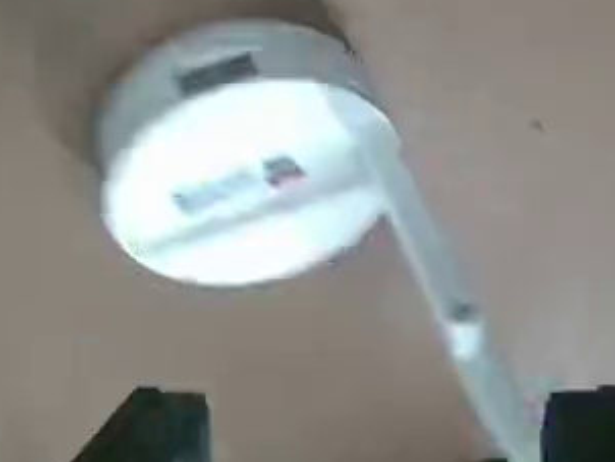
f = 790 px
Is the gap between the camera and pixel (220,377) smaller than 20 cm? No.
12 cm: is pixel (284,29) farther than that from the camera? Yes.
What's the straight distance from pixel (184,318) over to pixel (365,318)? 11.2 cm.
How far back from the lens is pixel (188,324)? 44.4 cm.
